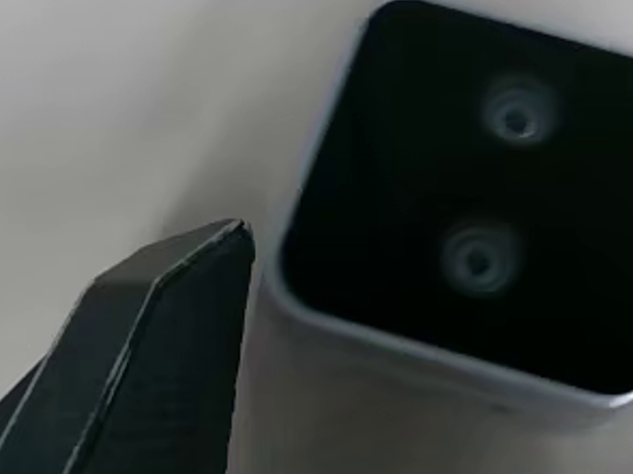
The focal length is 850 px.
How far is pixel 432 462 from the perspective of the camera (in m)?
0.10

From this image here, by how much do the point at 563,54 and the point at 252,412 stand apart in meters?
0.06

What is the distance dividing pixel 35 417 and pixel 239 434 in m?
0.04

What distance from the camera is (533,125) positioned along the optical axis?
0.327ft

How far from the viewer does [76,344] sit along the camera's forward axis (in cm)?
7.1

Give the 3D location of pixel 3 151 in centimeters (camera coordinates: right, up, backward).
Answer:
(-4.2, 1.2, -12.0)

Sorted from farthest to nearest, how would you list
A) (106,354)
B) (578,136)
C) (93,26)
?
(93,26) → (578,136) → (106,354)

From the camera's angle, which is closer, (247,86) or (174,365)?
(174,365)

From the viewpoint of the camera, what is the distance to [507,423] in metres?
0.10

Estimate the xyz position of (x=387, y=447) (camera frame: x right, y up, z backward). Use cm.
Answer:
(0.8, -2.4, -10.1)

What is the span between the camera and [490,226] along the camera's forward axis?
0.315 ft

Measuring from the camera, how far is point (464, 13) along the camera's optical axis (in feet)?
0.34

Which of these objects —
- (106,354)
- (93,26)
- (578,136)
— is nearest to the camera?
(106,354)

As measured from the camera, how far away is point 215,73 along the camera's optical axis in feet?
0.41

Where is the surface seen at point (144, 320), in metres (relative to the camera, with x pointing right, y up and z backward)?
(-0.014, -0.007, -0.072)

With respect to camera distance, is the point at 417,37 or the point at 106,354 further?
the point at 417,37

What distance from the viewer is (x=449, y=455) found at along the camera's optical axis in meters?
0.10

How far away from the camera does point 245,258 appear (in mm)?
99

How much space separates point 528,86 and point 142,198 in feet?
0.17

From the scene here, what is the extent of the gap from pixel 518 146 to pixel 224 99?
0.145ft

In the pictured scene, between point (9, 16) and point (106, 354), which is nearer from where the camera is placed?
point (106, 354)

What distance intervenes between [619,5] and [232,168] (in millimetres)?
65
